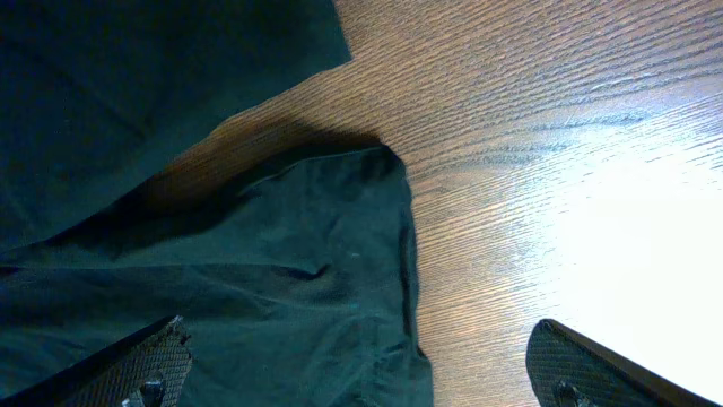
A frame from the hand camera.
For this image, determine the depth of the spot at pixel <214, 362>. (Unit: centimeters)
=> 26.4 centimeters.
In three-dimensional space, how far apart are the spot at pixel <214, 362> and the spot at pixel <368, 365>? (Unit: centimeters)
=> 11.3 centimeters.
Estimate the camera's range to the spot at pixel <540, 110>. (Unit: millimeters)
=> 177 millimeters.
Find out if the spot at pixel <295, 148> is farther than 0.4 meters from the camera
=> Nope.
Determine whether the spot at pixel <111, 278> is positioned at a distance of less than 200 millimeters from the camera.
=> Nope.
